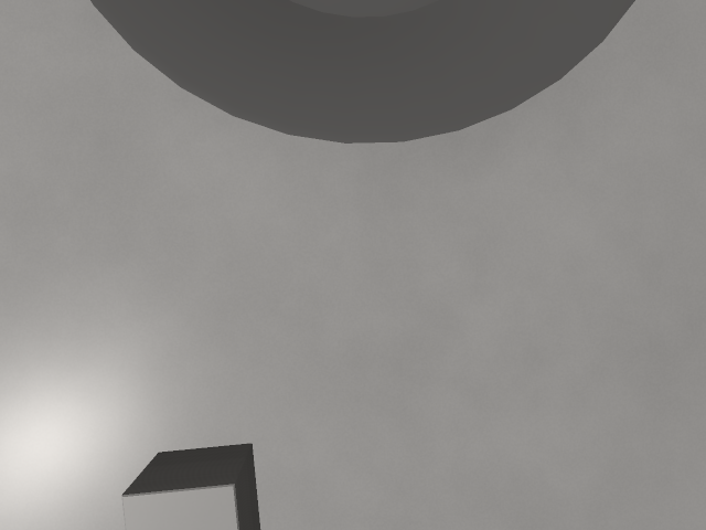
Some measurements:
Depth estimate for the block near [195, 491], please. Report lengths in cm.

From where the picture was taken, the block near [195, 491] is about 14.9 cm away.

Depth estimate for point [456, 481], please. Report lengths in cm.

From where the picture was taken, point [456, 481] is about 18.4 cm away.

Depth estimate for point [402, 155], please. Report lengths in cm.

From where the picture was taken, point [402, 155] is about 17.9 cm away.

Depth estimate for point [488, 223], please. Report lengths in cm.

From where the picture was taken, point [488, 223] is about 18.1 cm away.

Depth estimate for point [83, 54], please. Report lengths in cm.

From where the picture was taken, point [83, 54] is about 17.5 cm away.

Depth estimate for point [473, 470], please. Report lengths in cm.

From where the picture was taken, point [473, 470] is about 18.4 cm away.

